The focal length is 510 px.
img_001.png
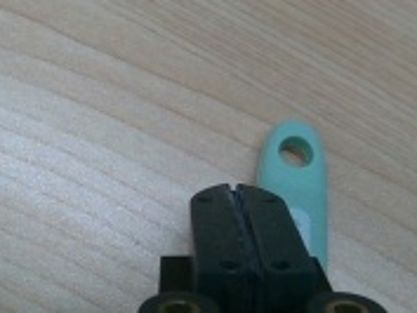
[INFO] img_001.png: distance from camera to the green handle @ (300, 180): 0.12 m.
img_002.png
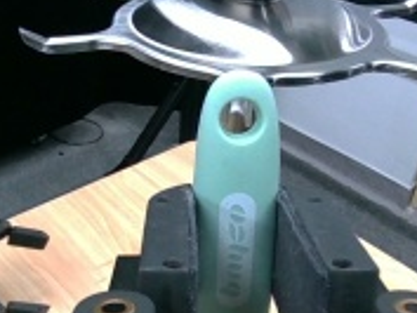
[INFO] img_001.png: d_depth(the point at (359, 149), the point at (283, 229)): 0.04 m.
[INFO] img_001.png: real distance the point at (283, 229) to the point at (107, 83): 0.06 m.
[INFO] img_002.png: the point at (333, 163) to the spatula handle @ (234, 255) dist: 1.81 m.
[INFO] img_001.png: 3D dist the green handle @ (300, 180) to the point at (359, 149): 0.02 m.
